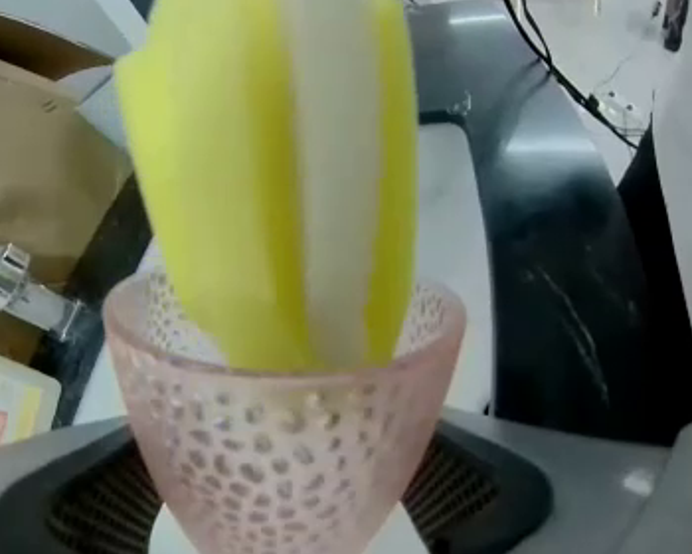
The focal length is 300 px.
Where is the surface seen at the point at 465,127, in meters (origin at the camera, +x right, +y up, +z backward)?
(0.100, 0.117, -0.228)

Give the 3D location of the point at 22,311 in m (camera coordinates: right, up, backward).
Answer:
(-0.287, -0.035, -0.170)

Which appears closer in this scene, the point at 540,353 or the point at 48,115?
the point at 540,353

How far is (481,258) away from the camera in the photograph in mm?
178

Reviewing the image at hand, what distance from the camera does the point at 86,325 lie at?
218 millimetres

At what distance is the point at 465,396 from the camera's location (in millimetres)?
145

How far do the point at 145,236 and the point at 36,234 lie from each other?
0.13m

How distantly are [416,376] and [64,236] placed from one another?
396 millimetres

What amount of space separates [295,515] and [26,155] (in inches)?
15.08

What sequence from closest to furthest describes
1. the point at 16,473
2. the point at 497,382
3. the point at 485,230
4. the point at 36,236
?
the point at 16,473
the point at 497,382
the point at 485,230
the point at 36,236

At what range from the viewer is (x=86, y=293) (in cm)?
24.1

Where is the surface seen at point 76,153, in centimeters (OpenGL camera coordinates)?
(-30.9, 15.0, -24.2)

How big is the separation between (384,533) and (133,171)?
18.64 inches

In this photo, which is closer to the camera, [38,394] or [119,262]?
[38,394]

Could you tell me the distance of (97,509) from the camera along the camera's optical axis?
0.04 metres

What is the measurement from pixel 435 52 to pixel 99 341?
1.507 ft

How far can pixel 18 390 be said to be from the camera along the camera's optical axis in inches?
5.46

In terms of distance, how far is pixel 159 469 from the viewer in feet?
0.16

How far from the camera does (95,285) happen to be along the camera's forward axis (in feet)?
0.80

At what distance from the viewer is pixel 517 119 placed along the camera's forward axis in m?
0.22

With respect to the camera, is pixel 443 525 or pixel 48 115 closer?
pixel 443 525

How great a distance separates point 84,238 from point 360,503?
40.6 cm

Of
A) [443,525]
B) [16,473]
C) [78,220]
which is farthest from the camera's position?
[78,220]
